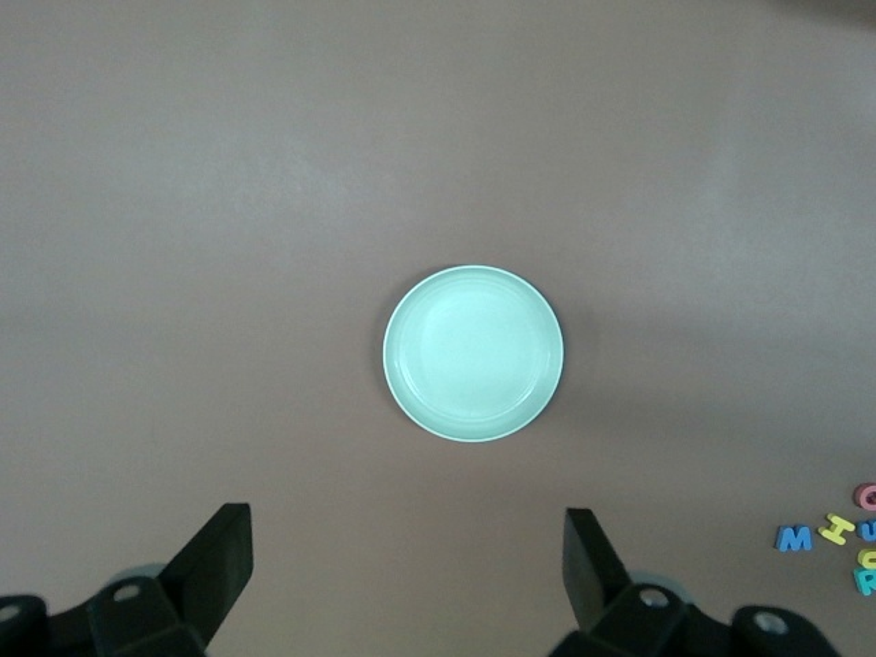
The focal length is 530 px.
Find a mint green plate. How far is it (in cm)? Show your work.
Position in the image: (472, 345)
Edges: (383, 353), (563, 353)
Size in the image = 563 - 383 = 180 px
True size ~ 19.9 cm
Distance from the camera = focal length * true size / size in the image = 530 * 19.9 / 180 = 58.6 cm
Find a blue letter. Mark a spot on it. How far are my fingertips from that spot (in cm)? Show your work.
Where the fingertips would meet: pixel (409, 534), depth ~ 16.4 cm
Blue letter: pixel (791, 539), depth ~ 64.8 cm
Ahead = object depth - fingertip depth = 64.8 - 16.4 = 48.4 cm
Right of the fingertips ~ 44.1 cm
Down from the fingertips ~ 19.1 cm
Total distance = sqrt(ahead**2 + right**2 + down**2) = sqrt(48.4**2 + 44.1**2 + 19.1**2) = 68.2 cm
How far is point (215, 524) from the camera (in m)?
0.134
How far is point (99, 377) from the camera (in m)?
0.620
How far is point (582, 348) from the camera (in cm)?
61.5
